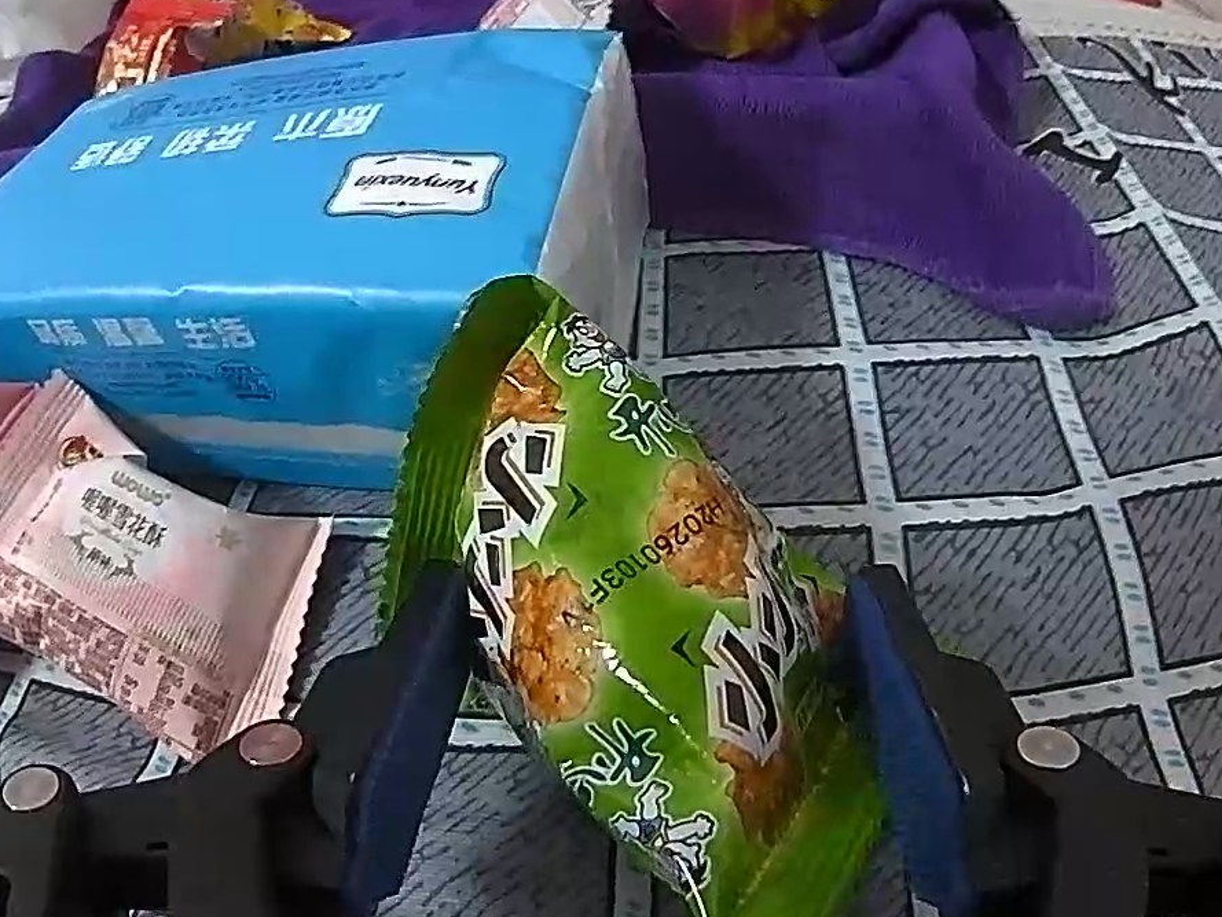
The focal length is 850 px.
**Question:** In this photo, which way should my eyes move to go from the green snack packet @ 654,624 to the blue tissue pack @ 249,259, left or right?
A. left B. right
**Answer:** A

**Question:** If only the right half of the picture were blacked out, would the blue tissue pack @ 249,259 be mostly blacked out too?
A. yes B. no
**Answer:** B

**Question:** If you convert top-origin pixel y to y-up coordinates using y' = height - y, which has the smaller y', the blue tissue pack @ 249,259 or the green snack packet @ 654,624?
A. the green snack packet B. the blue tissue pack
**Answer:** A

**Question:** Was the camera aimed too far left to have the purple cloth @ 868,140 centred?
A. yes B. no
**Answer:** A

